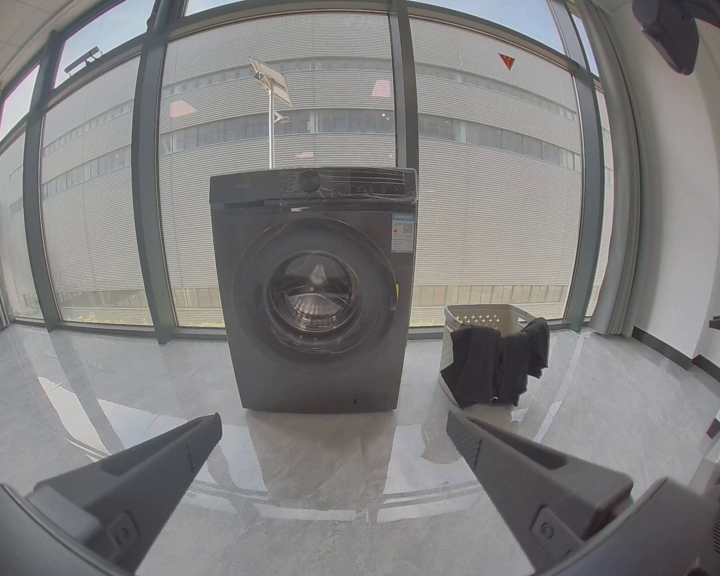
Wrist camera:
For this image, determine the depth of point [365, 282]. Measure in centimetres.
71.1cm

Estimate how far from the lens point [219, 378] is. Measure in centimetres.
97.2cm

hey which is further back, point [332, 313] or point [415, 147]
point [415, 147]

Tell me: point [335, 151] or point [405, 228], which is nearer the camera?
point [405, 228]

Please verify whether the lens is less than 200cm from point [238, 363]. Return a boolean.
true

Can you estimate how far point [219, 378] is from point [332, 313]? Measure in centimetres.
71.5cm

